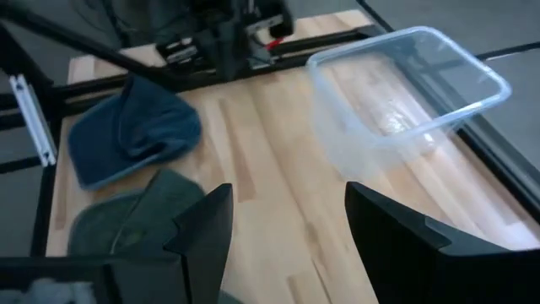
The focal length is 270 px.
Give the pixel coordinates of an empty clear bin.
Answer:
(405, 94)

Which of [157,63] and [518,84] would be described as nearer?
[157,63]

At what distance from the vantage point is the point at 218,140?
512 millimetres

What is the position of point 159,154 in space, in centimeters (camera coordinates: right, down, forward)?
(-17.1, 0.3, 43.4)

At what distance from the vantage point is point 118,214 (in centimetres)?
39.1

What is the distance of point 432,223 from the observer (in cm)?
7.2

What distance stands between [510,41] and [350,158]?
2698 mm

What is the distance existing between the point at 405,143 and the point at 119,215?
402mm

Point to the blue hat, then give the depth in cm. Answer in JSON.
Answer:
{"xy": [127, 139], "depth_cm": 49.3}

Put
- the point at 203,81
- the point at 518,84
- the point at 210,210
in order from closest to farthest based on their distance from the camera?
the point at 210,210 < the point at 203,81 < the point at 518,84

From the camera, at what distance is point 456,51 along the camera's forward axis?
0.444 m

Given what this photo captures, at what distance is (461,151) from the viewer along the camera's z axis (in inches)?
20.00

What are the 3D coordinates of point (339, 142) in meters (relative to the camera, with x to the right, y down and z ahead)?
(0.112, -0.016, 0.433)

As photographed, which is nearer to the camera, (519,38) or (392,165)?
(392,165)

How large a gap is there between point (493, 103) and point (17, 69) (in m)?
0.725

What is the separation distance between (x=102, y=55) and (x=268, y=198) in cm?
37.8

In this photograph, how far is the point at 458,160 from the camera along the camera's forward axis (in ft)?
1.636

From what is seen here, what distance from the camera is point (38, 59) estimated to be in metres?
0.516

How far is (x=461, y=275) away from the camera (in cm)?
5.3
